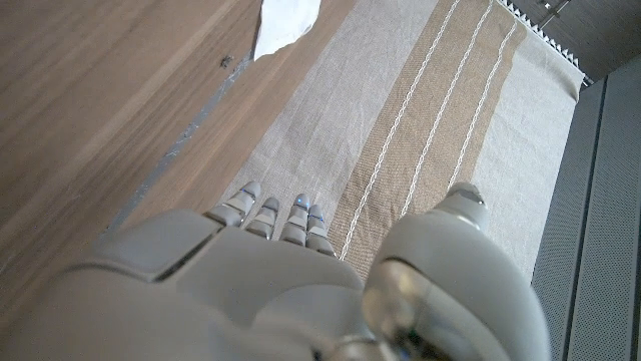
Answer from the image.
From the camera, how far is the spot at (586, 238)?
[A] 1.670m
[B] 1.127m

[B] 1.127m

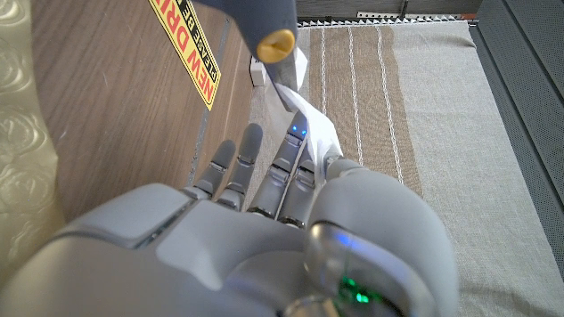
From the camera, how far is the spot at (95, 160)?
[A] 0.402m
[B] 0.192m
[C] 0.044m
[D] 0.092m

[B] 0.192m

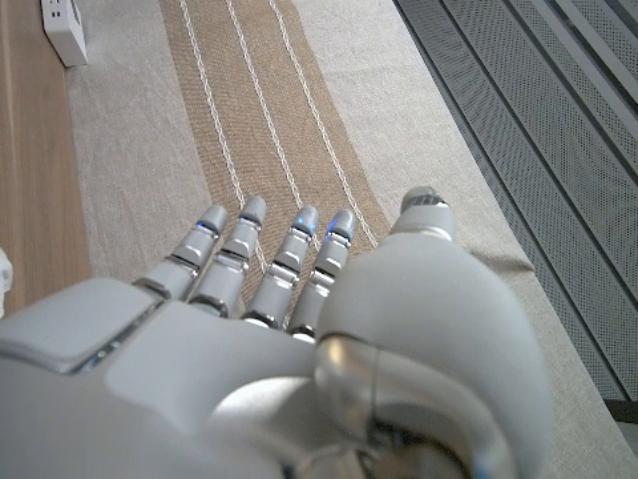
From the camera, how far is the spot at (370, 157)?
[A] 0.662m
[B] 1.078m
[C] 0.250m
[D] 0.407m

[A] 0.662m

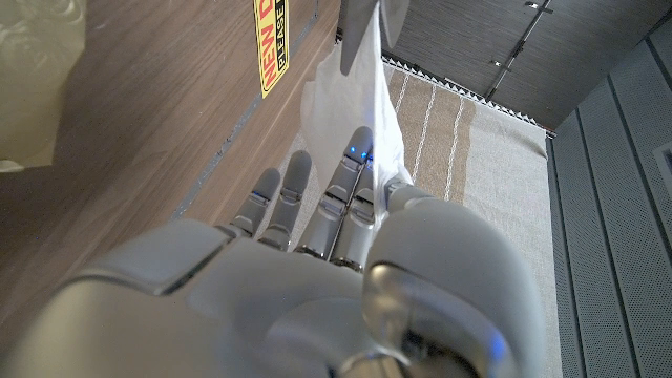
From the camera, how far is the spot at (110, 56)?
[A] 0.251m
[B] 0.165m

[B] 0.165m

